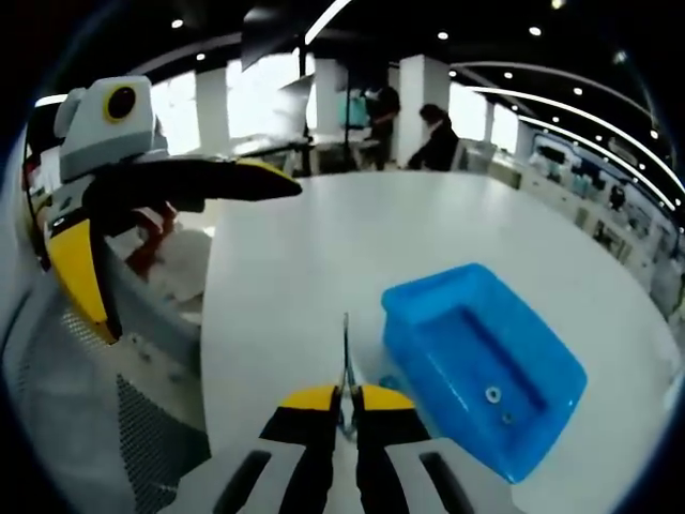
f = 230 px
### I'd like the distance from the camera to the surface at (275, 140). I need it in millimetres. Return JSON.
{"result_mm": 728}

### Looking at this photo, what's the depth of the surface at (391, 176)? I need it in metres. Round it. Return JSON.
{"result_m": 0.70}

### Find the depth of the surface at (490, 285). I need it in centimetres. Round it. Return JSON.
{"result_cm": 19}

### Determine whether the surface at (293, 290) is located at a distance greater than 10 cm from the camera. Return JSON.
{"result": true}

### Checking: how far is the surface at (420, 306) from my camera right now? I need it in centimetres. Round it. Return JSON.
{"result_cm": 20}

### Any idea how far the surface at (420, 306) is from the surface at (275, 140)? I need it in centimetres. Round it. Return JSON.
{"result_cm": 83}

